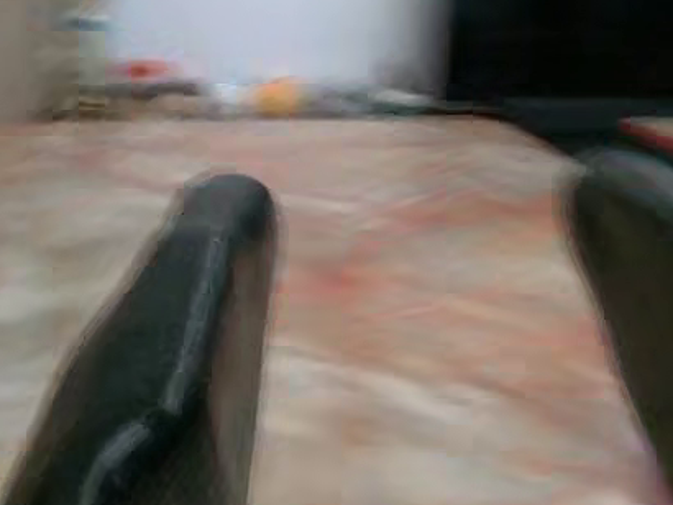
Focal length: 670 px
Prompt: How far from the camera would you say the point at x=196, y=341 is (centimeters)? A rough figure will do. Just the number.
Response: 6

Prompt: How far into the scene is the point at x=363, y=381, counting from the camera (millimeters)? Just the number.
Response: 350

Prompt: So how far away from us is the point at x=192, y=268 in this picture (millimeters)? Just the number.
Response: 70

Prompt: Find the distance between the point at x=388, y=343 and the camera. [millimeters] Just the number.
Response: 387

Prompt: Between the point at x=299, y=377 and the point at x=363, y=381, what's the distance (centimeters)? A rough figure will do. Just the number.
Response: 3

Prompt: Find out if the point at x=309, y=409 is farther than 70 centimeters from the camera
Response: no

